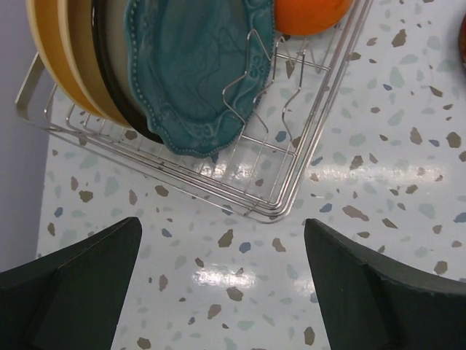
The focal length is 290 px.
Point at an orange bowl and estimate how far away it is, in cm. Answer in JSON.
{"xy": [298, 17], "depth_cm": 31.6}
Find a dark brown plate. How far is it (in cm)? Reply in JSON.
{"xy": [133, 116], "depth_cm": 23.9}
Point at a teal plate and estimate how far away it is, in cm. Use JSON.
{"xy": [188, 51], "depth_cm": 24.7}
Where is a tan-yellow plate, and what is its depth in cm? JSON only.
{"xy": [39, 17], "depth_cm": 20.6}
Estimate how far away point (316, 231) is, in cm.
12.8
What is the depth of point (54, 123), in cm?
42.0
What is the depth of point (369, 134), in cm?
34.0
